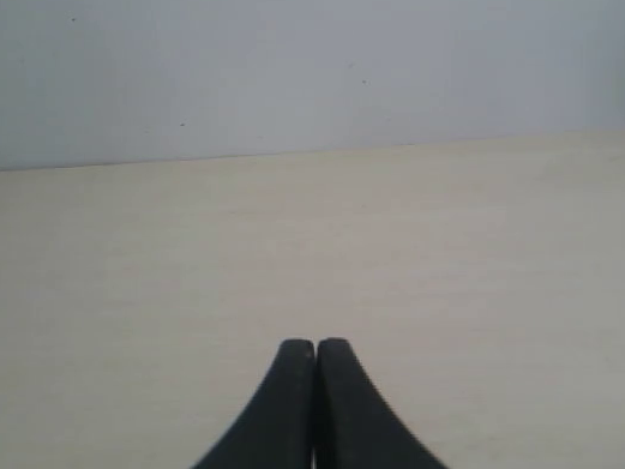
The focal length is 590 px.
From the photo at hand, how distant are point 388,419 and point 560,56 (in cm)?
65.4

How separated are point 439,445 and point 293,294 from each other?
16.6 cm

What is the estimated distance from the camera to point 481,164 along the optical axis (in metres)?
0.640

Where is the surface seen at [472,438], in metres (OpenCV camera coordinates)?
(0.091, 0.116, 0.342)

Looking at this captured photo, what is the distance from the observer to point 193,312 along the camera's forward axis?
1.471 ft

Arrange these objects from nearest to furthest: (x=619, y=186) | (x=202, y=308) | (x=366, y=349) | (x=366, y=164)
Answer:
(x=366, y=349) → (x=202, y=308) → (x=619, y=186) → (x=366, y=164)

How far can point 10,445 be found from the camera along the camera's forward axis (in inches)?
13.85

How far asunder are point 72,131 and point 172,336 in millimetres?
356

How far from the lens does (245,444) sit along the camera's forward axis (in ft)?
0.260

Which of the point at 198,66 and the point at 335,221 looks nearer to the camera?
the point at 335,221

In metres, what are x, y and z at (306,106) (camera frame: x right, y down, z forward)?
(-0.007, -0.146, 0.666)

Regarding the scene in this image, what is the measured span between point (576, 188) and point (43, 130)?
22.59 inches

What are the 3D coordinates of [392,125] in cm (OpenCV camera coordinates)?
(9.3, -12.7, 68.4)

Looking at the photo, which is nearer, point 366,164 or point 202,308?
point 202,308

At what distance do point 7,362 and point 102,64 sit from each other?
34.7cm

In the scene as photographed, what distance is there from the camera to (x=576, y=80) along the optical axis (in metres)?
0.662

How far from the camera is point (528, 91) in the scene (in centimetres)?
66.7

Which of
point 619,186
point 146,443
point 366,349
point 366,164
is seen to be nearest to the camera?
point 146,443

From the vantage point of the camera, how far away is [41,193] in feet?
2.086

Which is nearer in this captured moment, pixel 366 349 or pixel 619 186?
pixel 366 349

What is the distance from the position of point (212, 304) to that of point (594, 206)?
14.14 inches

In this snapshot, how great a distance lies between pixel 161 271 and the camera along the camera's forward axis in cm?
49.6

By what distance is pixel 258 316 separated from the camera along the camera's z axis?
0.440 metres
